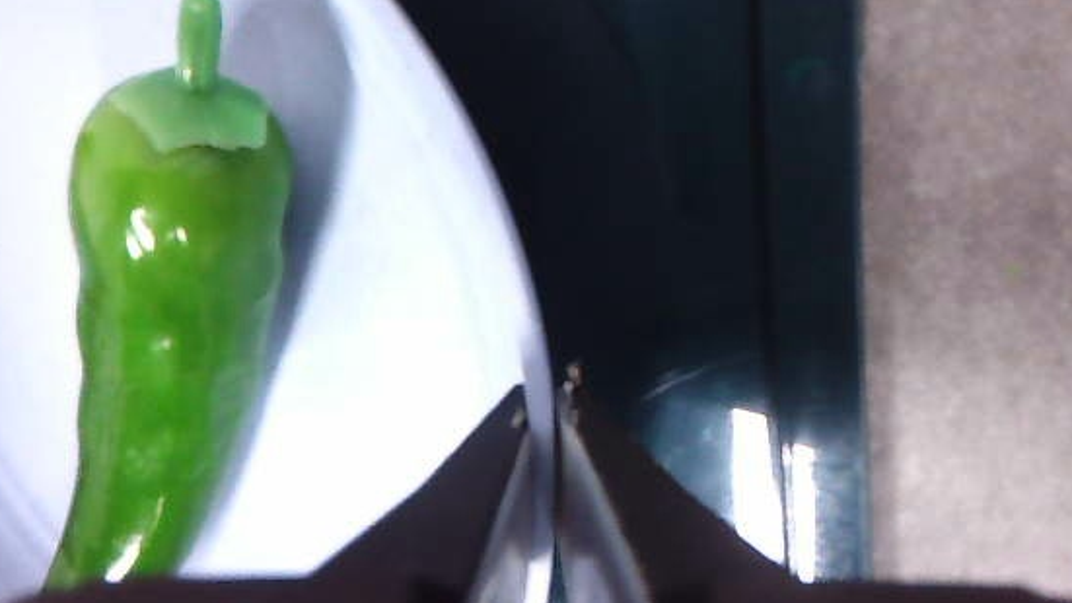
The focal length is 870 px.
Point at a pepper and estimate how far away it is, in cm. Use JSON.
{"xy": [172, 300], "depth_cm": 14.2}
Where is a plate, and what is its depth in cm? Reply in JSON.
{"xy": [393, 300], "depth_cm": 15.3}
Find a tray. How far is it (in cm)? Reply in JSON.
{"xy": [687, 162], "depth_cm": 13.4}
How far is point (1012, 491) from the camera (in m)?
0.128
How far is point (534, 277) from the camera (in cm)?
15.1
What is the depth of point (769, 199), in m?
0.129
